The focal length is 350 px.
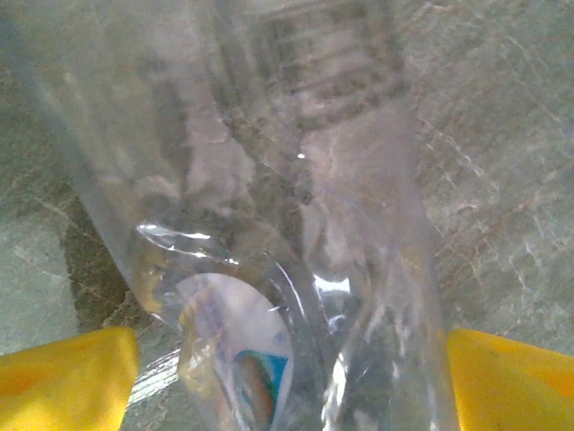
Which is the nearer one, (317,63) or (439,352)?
(317,63)

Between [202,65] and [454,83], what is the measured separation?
68mm

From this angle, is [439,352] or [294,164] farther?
[439,352]

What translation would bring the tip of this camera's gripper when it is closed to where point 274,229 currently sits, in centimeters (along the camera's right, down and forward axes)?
(-0.5, -3.0, 0.7)

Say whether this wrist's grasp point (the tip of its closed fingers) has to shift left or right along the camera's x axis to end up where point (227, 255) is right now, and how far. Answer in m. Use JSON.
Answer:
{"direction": "left", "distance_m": 0.018}

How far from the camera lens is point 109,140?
85mm

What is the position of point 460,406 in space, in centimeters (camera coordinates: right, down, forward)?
(4.1, 4.7, 8.5)

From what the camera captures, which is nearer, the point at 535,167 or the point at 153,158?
the point at 153,158

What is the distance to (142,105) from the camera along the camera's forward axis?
0.277ft

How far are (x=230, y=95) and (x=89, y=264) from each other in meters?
0.059

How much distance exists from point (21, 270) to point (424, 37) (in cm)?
12.2

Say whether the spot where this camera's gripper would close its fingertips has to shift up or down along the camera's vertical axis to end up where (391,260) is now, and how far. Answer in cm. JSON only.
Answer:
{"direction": "up", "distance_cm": 2.0}

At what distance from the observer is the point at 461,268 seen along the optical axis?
0.117m

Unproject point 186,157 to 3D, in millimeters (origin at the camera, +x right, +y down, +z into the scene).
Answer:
(-27, -14, 90)

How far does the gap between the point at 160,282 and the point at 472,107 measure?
102mm

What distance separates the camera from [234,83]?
0.285ft

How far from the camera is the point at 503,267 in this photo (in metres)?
0.120

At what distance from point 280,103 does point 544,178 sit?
0.293ft

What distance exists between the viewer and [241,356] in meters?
0.089

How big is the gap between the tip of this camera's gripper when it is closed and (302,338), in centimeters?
0.6

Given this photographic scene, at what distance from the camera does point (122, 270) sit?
96 millimetres

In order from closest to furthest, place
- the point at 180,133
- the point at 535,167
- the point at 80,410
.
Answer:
the point at 80,410, the point at 180,133, the point at 535,167

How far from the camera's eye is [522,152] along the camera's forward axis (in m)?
0.108

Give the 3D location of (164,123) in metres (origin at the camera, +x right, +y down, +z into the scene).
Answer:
(-0.031, -0.022, 0.087)

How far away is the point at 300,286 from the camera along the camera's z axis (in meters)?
0.102

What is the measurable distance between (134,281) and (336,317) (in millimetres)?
59

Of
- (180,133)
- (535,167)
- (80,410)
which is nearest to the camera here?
(80,410)
